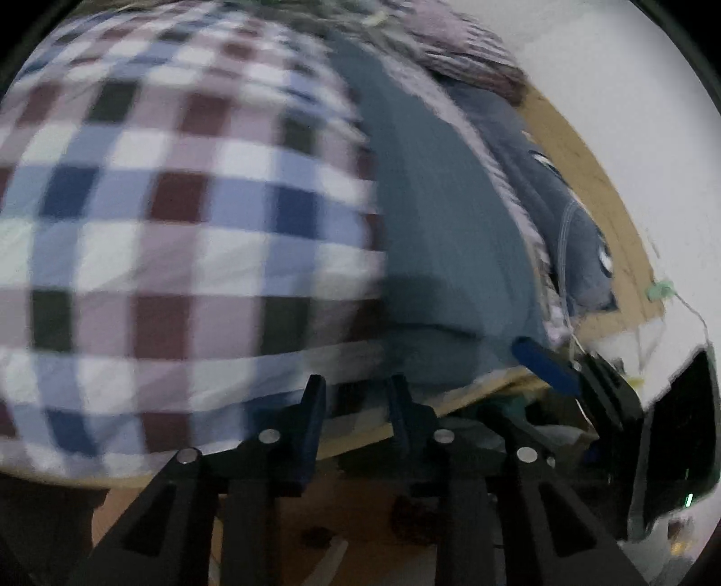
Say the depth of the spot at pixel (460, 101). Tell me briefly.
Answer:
Looking through the camera, the spot at pixel (460, 101) is about 784 millimetres away.
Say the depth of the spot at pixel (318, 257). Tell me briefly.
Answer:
Looking through the camera, the spot at pixel (318, 257) is about 112 millimetres away.
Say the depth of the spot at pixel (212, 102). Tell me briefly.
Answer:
Looking through the camera, the spot at pixel (212, 102) is about 84 millimetres away.
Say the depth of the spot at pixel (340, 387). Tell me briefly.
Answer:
Looking through the camera, the spot at pixel (340, 387) is about 142 millimetres away.
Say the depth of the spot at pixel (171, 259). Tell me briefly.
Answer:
Looking through the camera, the spot at pixel (171, 259) is about 77 millimetres away.
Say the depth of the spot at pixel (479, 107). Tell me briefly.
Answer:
Looking through the camera, the spot at pixel (479, 107) is about 757 millimetres away.
